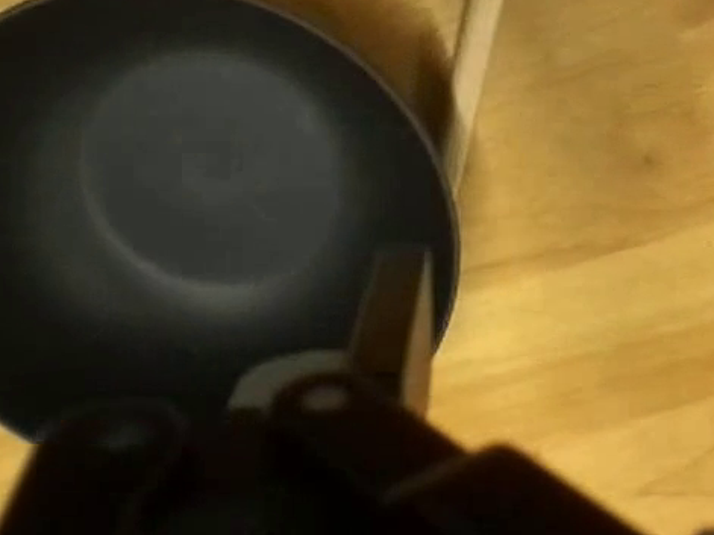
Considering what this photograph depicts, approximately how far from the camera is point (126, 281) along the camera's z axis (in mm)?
430

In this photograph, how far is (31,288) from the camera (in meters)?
0.413

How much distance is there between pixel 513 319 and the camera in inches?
17.21

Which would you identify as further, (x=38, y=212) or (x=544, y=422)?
(x=544, y=422)

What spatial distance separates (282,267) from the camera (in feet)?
1.400

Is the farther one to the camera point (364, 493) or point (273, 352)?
point (273, 352)

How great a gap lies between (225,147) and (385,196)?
2.45 inches

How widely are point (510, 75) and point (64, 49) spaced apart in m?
0.149

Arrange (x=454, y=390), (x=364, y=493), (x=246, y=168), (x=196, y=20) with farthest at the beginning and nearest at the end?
(x=454, y=390), (x=246, y=168), (x=196, y=20), (x=364, y=493)

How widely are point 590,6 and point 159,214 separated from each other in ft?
0.571

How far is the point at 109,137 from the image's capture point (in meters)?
0.411

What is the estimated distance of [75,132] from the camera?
1.344 feet

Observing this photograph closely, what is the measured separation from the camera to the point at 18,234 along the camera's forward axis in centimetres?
41.0

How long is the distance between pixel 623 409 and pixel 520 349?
52 millimetres

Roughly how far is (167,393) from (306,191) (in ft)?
0.286

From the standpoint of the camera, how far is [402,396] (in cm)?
12.7

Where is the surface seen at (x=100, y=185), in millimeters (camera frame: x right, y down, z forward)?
(-91, -30, 420)

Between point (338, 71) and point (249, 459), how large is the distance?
0.842 ft

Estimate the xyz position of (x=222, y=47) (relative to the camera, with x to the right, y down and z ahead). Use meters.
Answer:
(-0.045, -0.075, 0.387)

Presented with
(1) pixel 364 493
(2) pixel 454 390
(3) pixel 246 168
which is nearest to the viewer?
(1) pixel 364 493

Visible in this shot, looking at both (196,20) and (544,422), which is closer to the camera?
(196,20)

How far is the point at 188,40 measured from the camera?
1.266ft

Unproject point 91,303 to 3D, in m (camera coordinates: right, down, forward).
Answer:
(-0.094, 0.012, 0.424)
